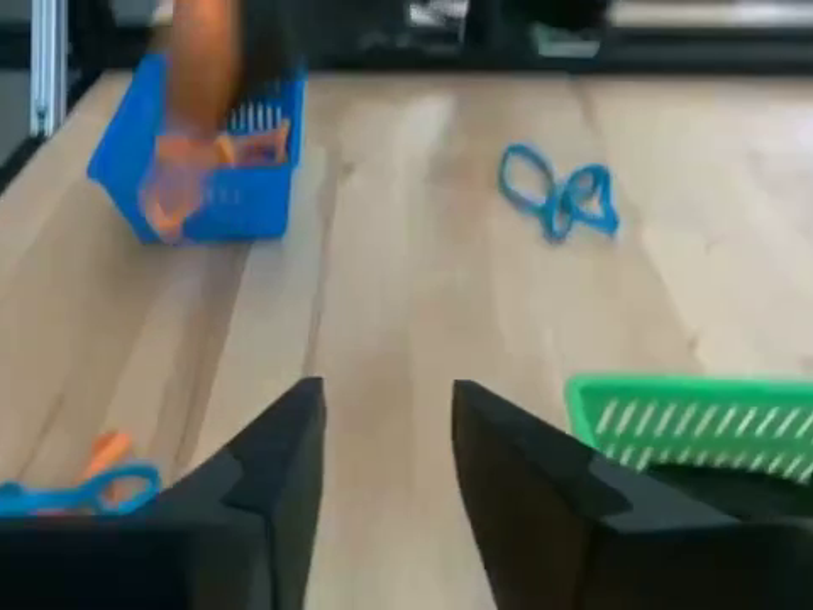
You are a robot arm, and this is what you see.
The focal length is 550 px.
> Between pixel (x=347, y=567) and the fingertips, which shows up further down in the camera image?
Pixel (x=347, y=567)
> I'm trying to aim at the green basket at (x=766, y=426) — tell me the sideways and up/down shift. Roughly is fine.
6 inches to the right, 2 inches down
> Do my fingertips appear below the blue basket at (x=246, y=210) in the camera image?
Yes
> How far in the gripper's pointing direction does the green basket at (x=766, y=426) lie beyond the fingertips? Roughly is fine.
3 inches
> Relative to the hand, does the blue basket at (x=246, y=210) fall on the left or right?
Left
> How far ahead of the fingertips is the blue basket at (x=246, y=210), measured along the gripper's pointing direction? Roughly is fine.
9 inches
